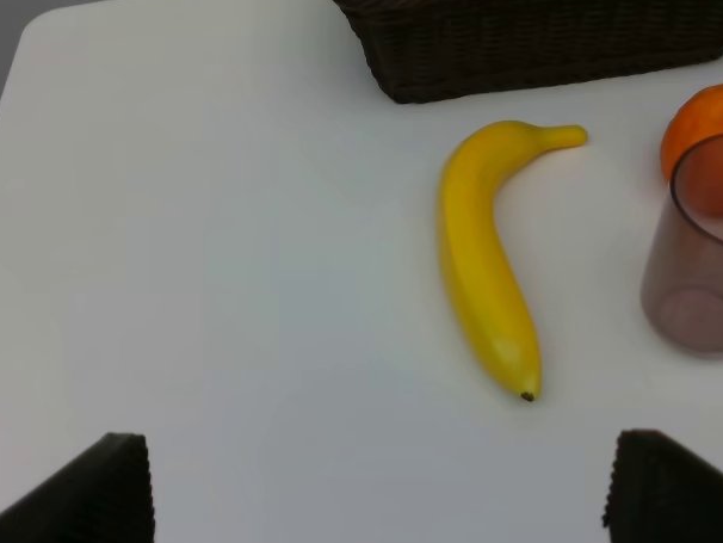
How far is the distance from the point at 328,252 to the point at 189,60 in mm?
232

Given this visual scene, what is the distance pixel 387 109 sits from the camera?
1.710ft

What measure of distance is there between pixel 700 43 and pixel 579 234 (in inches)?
6.28

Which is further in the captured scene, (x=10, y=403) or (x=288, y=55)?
(x=288, y=55)

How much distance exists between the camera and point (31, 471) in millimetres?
389

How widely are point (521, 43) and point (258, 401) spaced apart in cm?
28.1

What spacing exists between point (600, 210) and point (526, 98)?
10.9 cm

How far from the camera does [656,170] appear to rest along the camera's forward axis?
1.509ft

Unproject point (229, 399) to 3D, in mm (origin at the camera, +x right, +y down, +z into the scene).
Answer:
(-73, 70, 401)

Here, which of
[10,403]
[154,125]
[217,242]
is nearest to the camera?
[10,403]

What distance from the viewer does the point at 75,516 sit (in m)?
0.086

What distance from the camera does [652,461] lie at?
0.101 m

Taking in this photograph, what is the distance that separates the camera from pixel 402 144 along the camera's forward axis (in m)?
0.498

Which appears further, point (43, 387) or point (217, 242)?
point (217, 242)

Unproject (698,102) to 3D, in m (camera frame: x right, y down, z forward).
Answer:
(0.190, -0.095, 0.414)

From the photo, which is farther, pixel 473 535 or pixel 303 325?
pixel 303 325

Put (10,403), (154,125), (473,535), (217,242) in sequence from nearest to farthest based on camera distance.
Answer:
1. (473,535)
2. (10,403)
3. (217,242)
4. (154,125)

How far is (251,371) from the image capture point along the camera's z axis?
409 mm

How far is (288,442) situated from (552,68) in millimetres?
302

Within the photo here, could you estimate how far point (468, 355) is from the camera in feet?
1.312

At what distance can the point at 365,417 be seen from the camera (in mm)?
385

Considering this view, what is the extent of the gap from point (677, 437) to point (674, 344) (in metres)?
0.053

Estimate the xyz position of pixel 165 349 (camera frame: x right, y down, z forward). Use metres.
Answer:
(-0.115, 0.045, 0.425)
